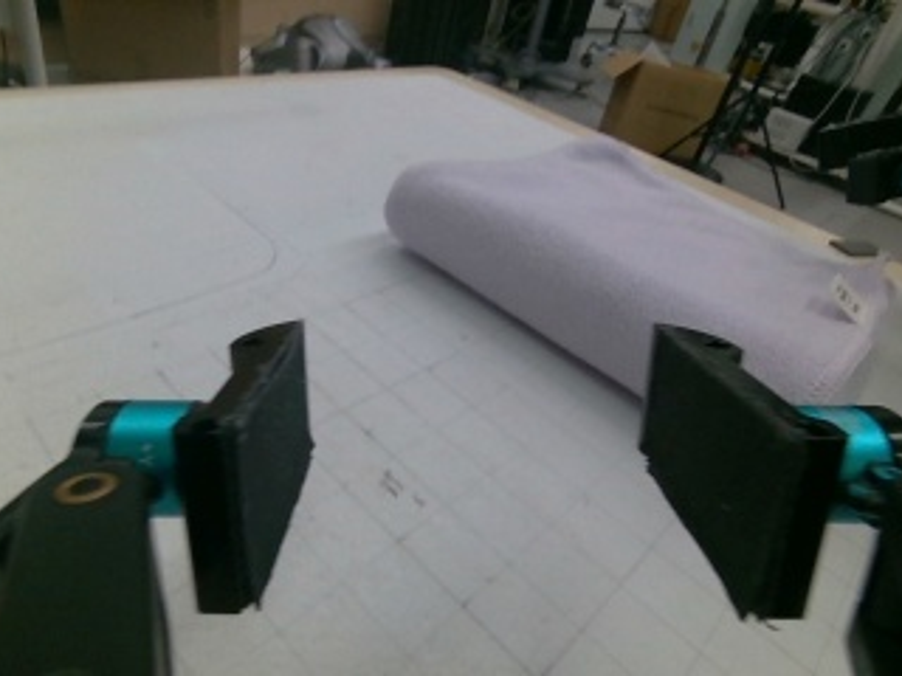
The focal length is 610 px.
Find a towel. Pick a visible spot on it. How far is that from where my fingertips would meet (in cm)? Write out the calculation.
Where the fingertips would meet: at (469, 378), depth ~ 11.4 cm
Towel: at (621, 260), depth ~ 22.9 cm
Ahead = object depth - fingertip depth = 22.9 - 11.4 = 11.5 cm
Right of the fingertips ~ 6.7 cm
Down from the fingertips ~ -3.7 cm
Total distance = sqrt(ahead**2 + right**2 + down**2) = sqrt(11.5**2 + 6.7**2 + (-3.7)**2) = 13.8 cm
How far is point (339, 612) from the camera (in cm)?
14.7
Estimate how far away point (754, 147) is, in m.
2.812
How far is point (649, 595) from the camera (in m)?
0.168
